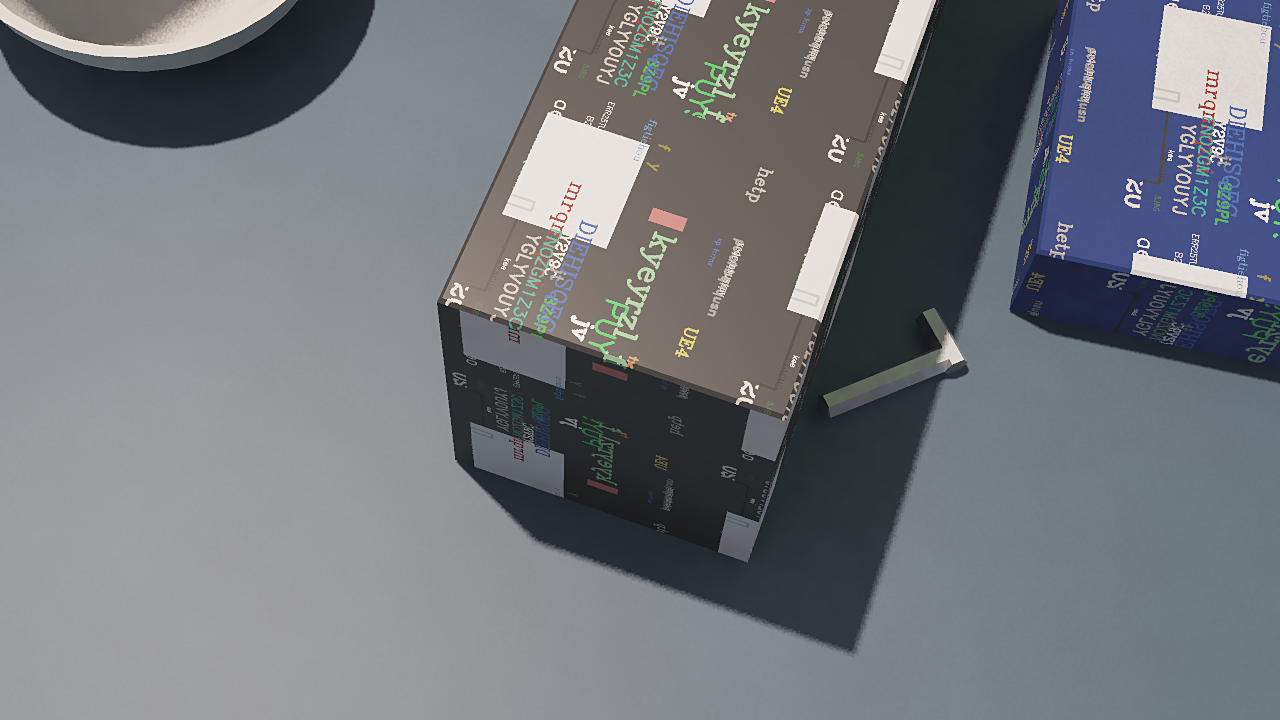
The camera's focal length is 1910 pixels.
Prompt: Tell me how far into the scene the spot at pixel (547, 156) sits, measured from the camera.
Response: Approximately 14.7 inches.

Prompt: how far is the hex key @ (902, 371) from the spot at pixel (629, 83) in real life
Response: Approximately 4.0 inches.

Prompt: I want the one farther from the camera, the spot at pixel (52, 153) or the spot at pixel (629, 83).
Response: The spot at pixel (52, 153).

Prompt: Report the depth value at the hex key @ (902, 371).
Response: Approximately 17.2 inches.

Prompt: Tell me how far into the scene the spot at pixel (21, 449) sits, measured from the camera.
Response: Approximately 16.7 inches.

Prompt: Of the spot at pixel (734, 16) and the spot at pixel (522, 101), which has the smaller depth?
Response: The spot at pixel (734, 16).

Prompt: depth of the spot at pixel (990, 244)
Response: Approximately 18.0 inches.

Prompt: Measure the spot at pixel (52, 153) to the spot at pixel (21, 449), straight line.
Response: Approximately 3.0 inches.

